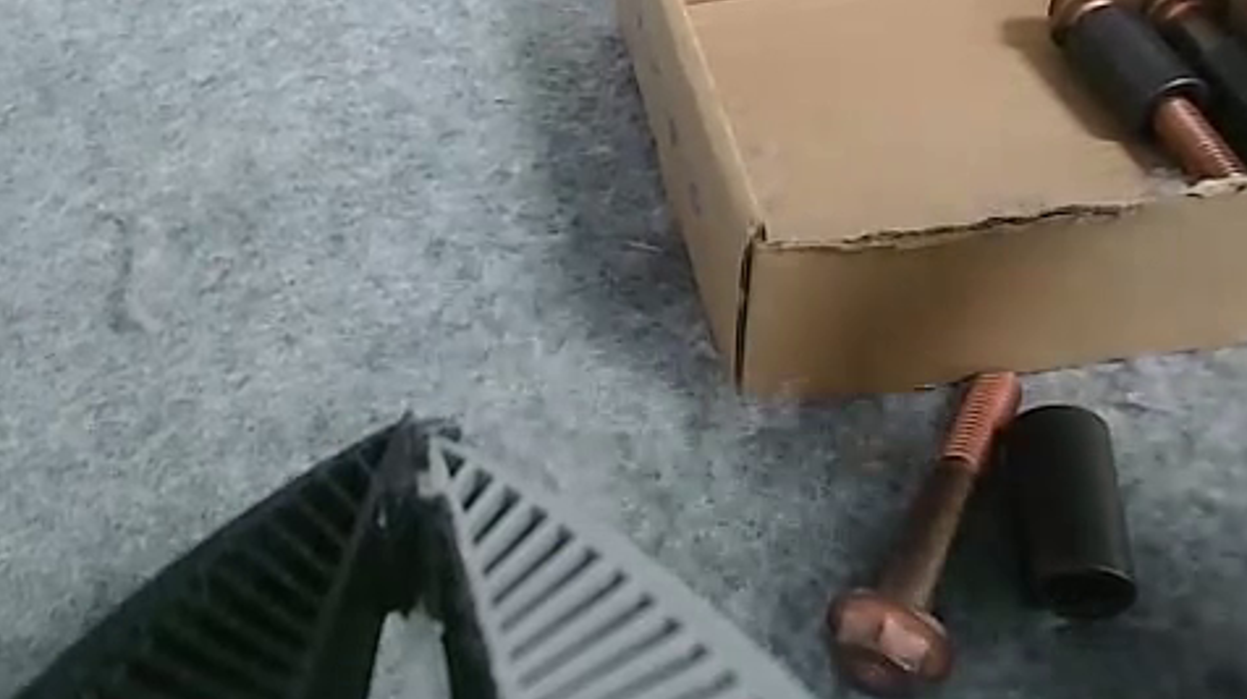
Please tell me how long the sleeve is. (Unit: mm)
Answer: 38 millimeters, roughly.
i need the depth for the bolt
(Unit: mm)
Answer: Maybe 208 millimeters.
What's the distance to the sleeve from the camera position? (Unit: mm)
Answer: It's about 203 millimeters away.
